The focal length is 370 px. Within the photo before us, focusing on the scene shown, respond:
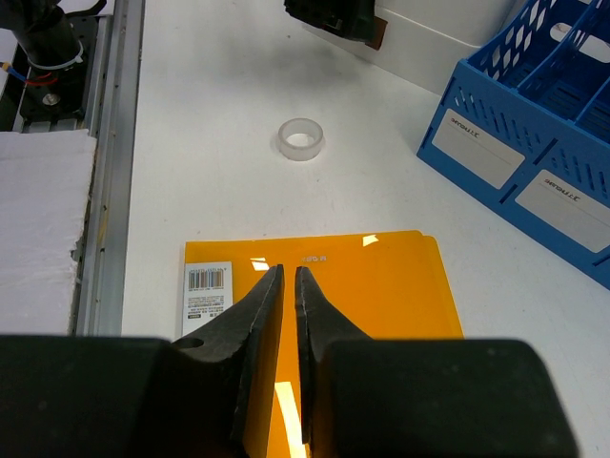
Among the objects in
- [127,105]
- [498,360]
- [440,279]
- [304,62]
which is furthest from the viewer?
[304,62]

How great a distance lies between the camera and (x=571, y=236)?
14.04 inches

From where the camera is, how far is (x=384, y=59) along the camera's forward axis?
0.507 metres

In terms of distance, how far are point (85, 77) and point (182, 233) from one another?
27.5 cm

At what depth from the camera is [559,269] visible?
0.375m

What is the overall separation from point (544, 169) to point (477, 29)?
0.191 meters

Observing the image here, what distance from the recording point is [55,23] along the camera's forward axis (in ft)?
1.428

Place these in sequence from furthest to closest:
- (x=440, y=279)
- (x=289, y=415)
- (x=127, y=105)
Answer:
(x=127, y=105), (x=440, y=279), (x=289, y=415)

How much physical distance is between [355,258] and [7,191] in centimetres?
36.8

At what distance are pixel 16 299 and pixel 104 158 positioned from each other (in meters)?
0.176

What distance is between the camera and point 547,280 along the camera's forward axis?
36.8 cm

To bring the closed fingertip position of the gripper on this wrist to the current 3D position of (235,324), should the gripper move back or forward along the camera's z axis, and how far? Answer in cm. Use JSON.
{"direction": "back", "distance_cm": 6.0}

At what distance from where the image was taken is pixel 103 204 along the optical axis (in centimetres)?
39.5

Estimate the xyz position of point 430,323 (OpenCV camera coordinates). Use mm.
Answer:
(113, 81, 338)

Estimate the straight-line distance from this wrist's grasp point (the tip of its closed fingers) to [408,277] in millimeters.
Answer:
237

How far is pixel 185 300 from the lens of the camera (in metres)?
0.328

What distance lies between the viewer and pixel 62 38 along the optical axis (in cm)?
44.9

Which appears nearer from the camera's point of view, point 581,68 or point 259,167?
point 259,167

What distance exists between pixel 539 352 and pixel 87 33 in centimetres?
65.9

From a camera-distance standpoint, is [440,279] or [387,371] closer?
[387,371]

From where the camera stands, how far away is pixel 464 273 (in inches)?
14.44

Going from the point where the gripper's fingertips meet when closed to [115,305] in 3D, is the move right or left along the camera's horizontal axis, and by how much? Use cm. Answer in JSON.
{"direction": "left", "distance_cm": 16.6}

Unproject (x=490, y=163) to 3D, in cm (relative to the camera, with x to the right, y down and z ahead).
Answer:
(18.5, -7.1, 37.1)

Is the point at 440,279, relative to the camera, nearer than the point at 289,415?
No

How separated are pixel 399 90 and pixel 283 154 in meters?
0.195

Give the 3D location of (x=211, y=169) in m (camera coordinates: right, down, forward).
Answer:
(-0.105, -0.073, 0.416)

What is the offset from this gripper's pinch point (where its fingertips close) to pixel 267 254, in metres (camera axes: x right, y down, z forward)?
(-0.030, 0.002, 0.213)
